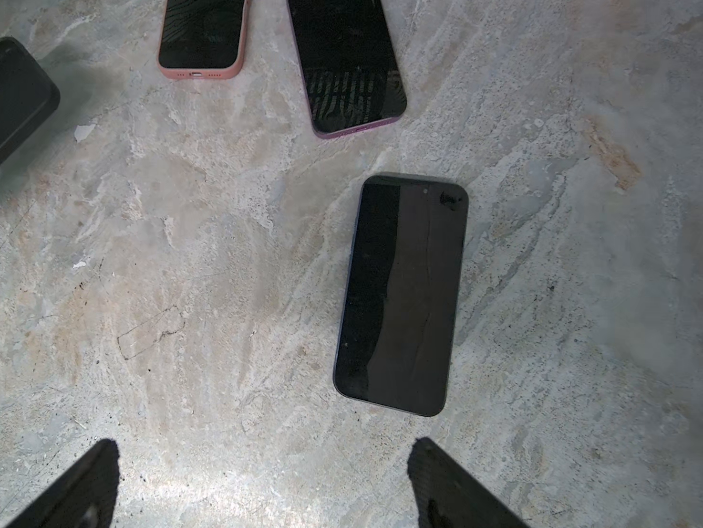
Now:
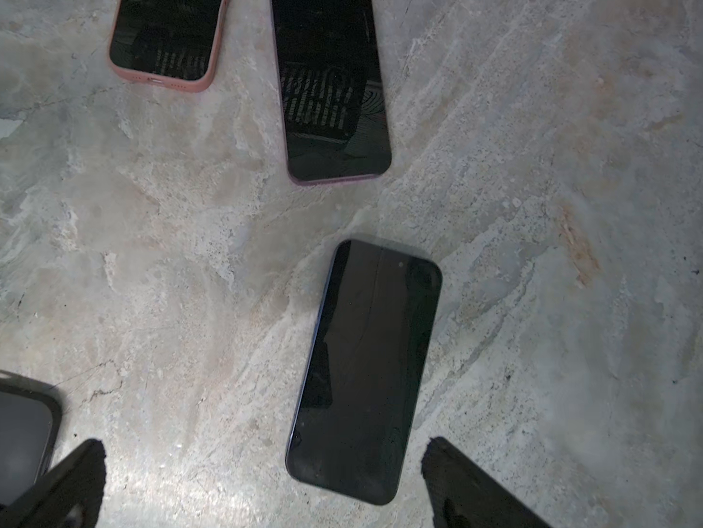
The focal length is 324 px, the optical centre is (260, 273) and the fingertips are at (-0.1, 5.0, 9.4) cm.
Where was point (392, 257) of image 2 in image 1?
[415, 184]
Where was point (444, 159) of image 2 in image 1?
[459, 95]
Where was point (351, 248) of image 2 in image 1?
[373, 180]
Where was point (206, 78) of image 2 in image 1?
[236, 65]
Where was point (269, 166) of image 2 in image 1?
[296, 127]
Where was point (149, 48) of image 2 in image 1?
[189, 50]
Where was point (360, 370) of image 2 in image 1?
[396, 291]
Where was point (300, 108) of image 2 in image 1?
[318, 74]
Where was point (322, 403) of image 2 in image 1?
[362, 325]
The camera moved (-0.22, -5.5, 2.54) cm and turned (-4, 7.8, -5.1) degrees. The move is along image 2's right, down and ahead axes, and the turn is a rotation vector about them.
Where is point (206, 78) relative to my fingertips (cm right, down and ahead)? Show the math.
Match in image 1: (236, 65)
Lens distortion: small
With the camera's turn undone = (236, 65) rotated by (4, -7.8, 5.1) degrees = (210, 24)
Parallax in y = 24 − 78 = -54 px
Pixels from centre = 24 − 273 = -249 px
Depth = (focal length × move down − pixels from centre × move ahead) ÷ parallax = (324 × (-5.5) − (-249) × 2.54) ÷ (-54) = (-1782 − (-632.46)) ÷ (-54) = -1149.54 ÷ (-54) = 21.3 cm
Right of the camera ≈ -3.6 cm
Down from the camera ≈ -12.1 cm
From the fingertips = (right, down, depth) − fingertips = (-3.6, -12.1, 21.3) − (-0.1, 5.0, 9.4) = (-3.5, -17.1, 11.9) cm
Between the fingers? no
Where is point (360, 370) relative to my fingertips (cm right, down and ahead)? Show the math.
Match in image 1: (396, 291)
Lens distortion: small
With the camera's turn undone = (396, 291) rotated by (4, -7.8, 5.1) degrees = (345, 278)
Parallax in y = 278 − 370 = -92 px
Pixels from centre = 278 − 273 = 5 px
Depth = (focal length × move down − pixels from centre × move ahead) ÷ parallax = (324 × (-5.5) − 5 × 2.54) ÷ (-92) = (-1782 − 12.7) ÷ (-92) = -1794.7 ÷ (-92) = 19.5 cm
Right of the camera ≈ 6.0 cm
Down from the camera ≈ 5.5 cm
From the fingertips = (right, down, depth) − fingertips = (6.0, 5.5, 19.5) − (-0.1, 5.0, 9.4) = (6.1, 0.5, 10.1) cm
Between the fingers? no
